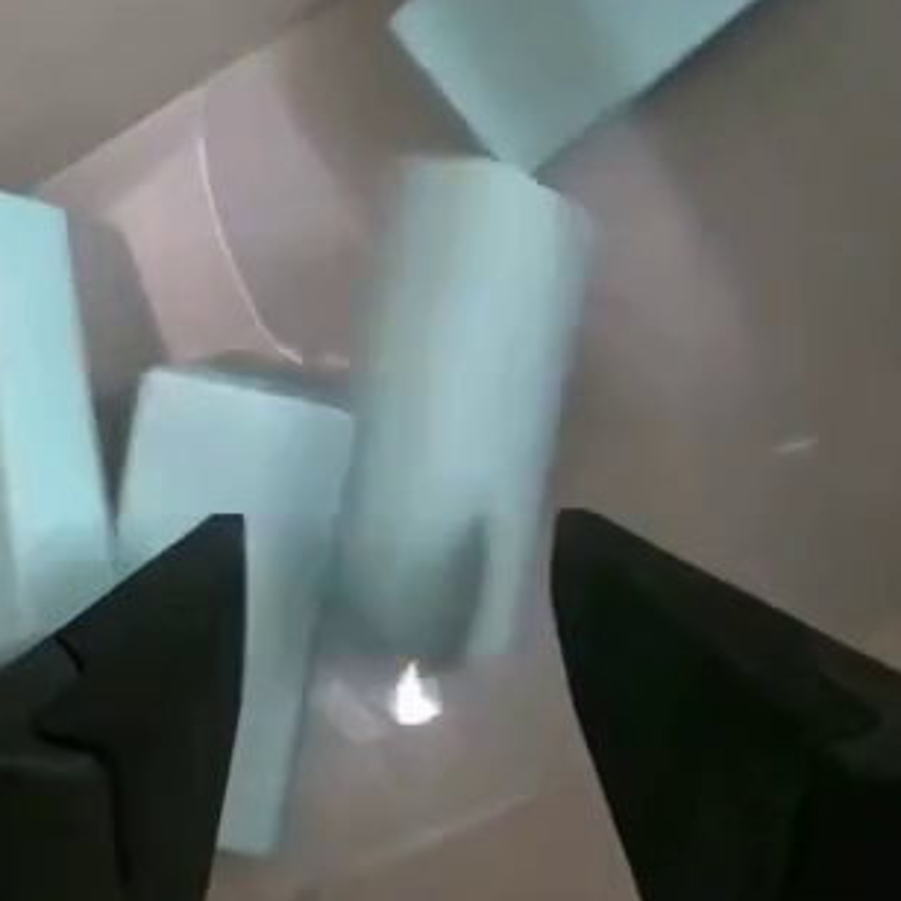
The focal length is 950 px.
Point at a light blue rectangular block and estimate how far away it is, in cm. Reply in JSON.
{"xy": [482, 283], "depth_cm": 11.4}
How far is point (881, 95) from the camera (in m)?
0.136
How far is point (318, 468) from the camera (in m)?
0.121
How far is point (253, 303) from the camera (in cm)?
15.1
